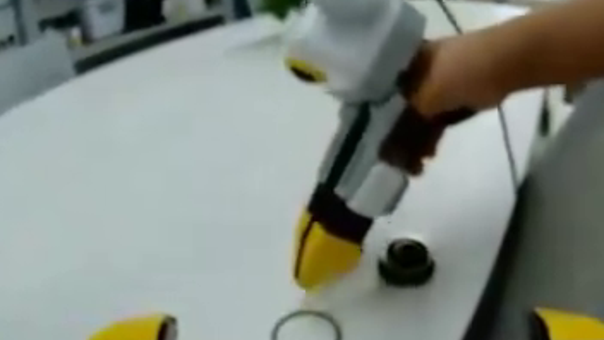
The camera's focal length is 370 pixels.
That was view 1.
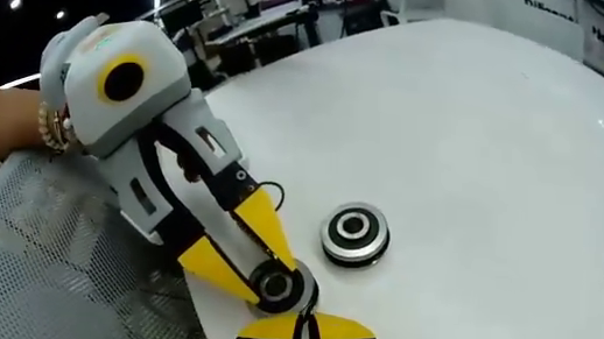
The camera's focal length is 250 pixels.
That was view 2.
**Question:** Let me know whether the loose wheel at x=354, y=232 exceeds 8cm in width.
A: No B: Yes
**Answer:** A

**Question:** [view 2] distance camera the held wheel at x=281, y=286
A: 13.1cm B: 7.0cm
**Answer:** A

